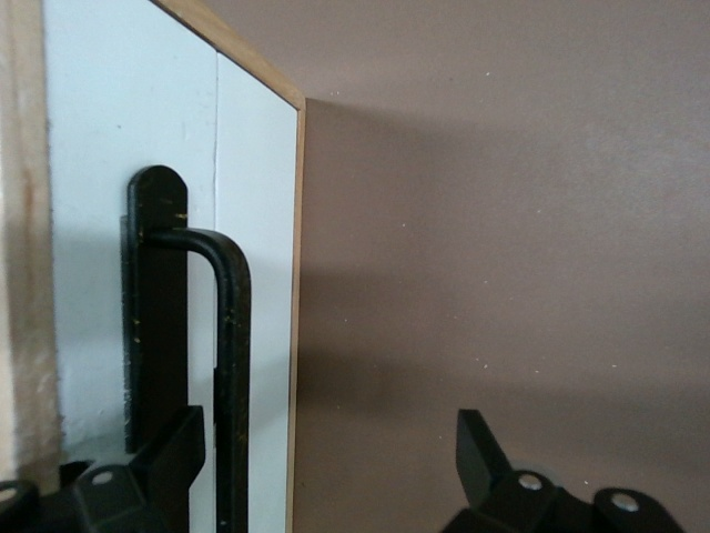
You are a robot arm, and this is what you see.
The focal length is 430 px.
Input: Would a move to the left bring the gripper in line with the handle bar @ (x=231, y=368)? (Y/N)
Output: Y.
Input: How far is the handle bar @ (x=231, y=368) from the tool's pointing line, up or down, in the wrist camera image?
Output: 3.3 cm up.
